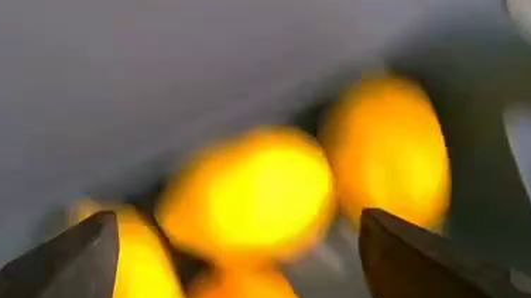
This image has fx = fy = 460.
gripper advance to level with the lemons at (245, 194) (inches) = 2.2
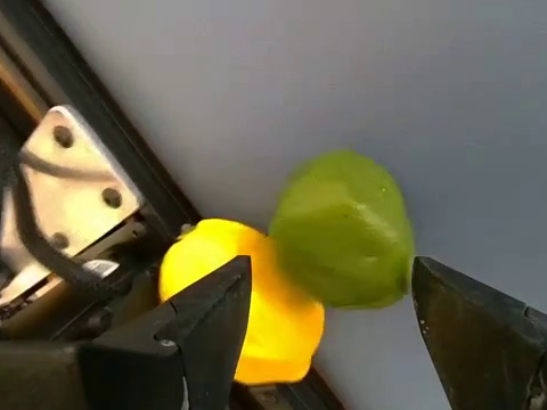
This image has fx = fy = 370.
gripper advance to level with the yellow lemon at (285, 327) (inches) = 0.3
